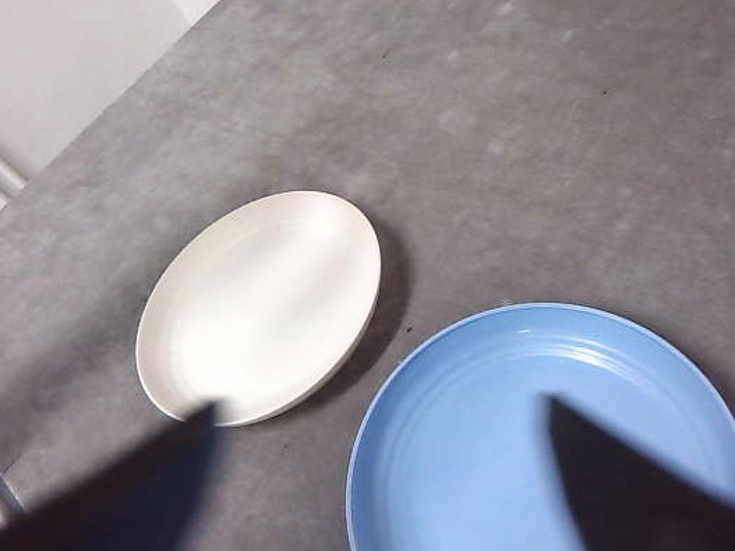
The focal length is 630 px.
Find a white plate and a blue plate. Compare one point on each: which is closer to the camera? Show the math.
White plate: at (260, 310), depth: about 47.4 cm
Blue plate: at (458, 509), depth: about 33.7 cm
Compare the depths: 33.7 < 47.4
Answer: blue plate
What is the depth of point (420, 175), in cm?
50.8
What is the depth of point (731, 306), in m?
0.35
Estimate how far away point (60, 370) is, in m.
0.53
